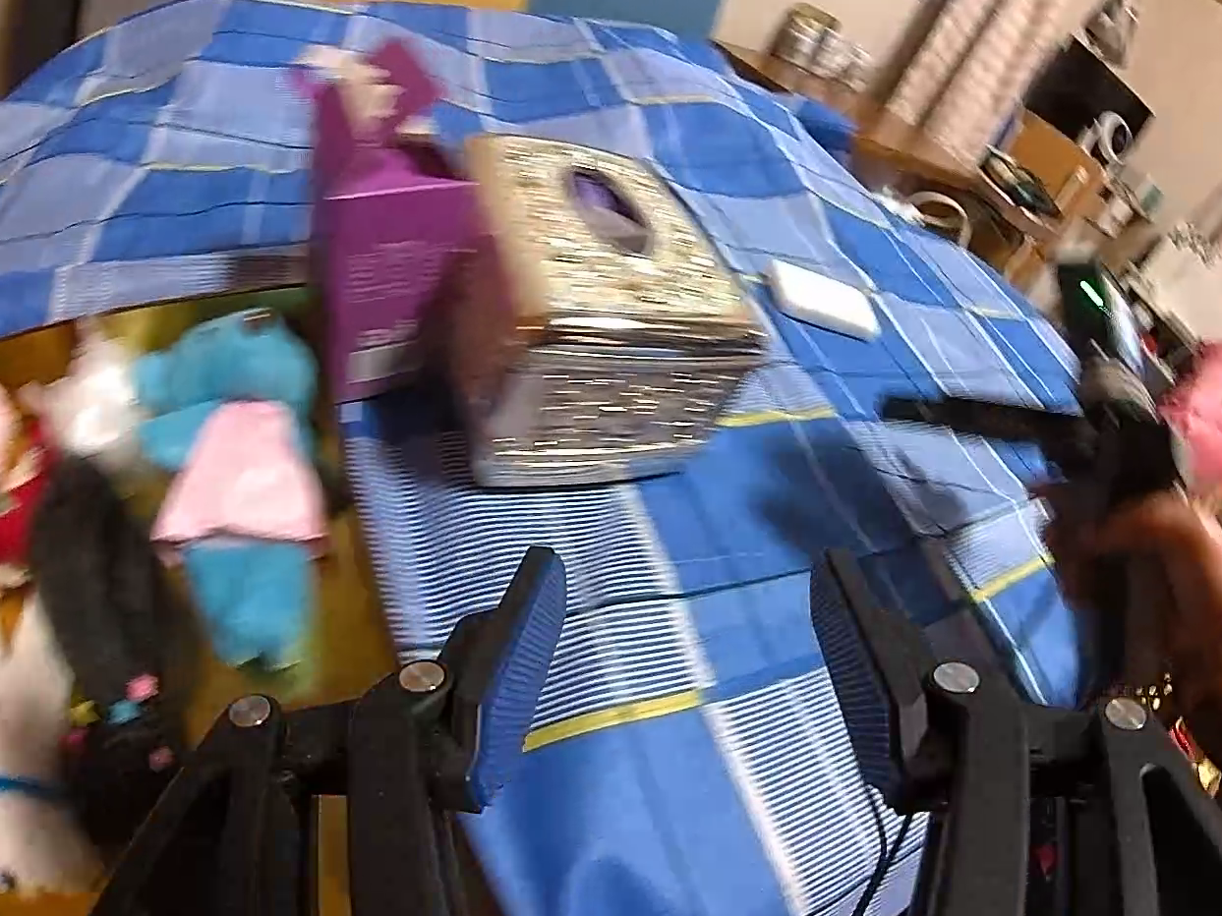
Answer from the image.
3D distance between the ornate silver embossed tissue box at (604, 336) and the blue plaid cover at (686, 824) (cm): 19
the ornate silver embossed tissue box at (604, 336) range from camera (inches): 9
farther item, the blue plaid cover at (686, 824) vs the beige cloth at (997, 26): beige cloth
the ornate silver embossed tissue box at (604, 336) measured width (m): 0.13
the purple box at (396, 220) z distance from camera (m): 0.21
